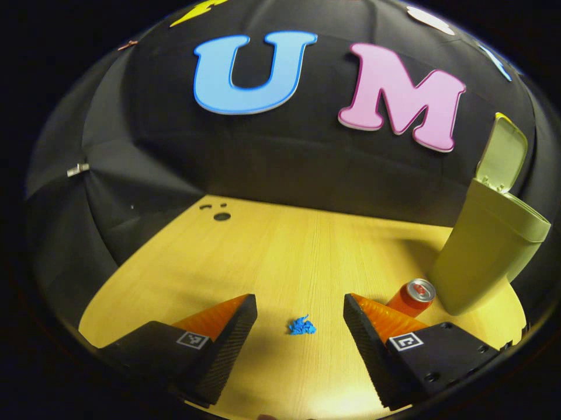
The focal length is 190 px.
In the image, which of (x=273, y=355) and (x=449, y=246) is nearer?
(x=273, y=355)

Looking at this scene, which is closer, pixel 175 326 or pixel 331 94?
pixel 175 326

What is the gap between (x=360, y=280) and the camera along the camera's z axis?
33.8 cm

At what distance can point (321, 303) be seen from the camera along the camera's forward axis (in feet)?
0.938

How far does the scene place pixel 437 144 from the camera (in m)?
0.352

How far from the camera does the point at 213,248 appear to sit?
405 millimetres

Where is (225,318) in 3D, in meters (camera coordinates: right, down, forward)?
(-0.039, 0.081, 0.101)

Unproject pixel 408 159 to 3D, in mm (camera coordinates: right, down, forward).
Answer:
(354, -166, 420)

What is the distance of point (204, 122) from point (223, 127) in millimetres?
64

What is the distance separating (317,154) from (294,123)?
11.3 cm

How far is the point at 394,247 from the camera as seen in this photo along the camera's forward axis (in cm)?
45.0

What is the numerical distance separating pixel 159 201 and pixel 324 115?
2.021ft

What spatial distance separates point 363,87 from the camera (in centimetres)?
33.3

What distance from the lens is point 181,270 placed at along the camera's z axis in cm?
32.6

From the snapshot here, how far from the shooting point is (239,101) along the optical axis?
1.306ft

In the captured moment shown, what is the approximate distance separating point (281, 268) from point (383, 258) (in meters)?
0.262

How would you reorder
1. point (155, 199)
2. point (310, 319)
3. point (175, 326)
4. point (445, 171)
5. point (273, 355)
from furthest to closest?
point (155, 199) > point (445, 171) > point (310, 319) > point (273, 355) > point (175, 326)

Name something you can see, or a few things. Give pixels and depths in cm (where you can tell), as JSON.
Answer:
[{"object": "wooden table", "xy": [275, 251], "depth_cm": 41.7}, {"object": "red pop can", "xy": [411, 297], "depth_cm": 18.8}, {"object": "pale green bin", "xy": [485, 251]}, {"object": "small blue crumpled paper", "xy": [301, 326], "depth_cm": 24.0}]
